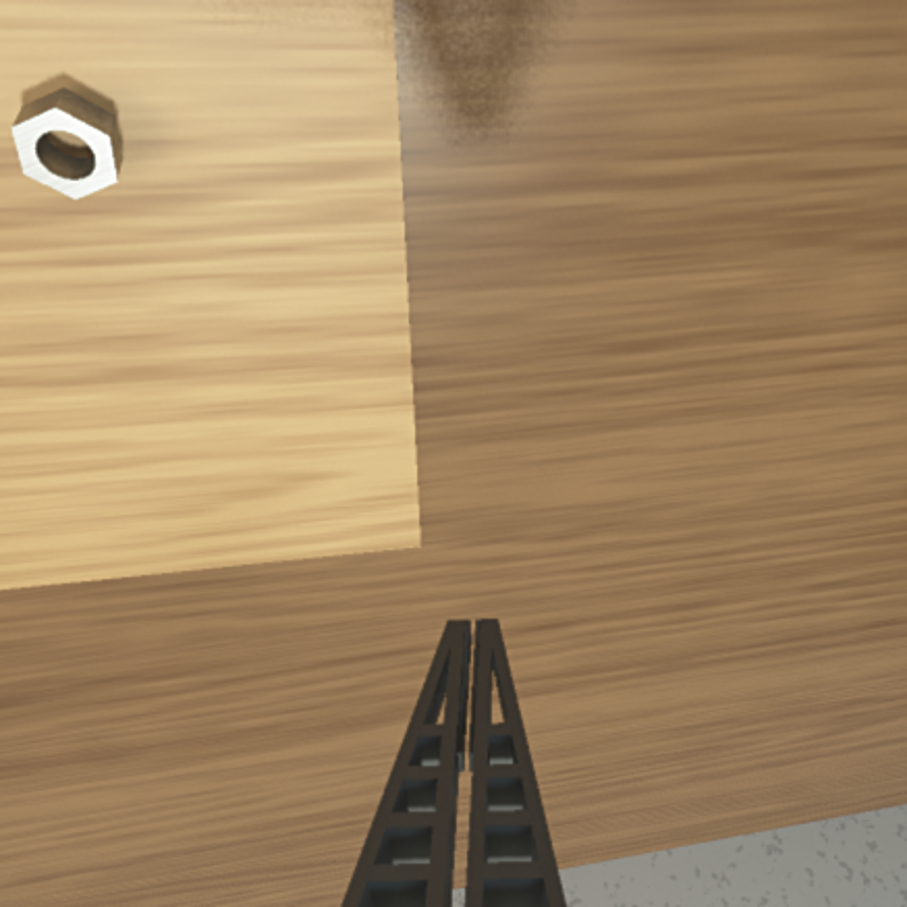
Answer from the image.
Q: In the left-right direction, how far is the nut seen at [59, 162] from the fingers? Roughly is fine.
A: left: 10 centimeters
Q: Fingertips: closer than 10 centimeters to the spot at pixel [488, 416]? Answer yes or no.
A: no
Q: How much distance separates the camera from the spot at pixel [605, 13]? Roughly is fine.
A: 20 centimeters
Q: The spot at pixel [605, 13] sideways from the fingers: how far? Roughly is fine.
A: right: 3 centimeters
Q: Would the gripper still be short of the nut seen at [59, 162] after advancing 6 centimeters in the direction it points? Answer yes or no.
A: yes
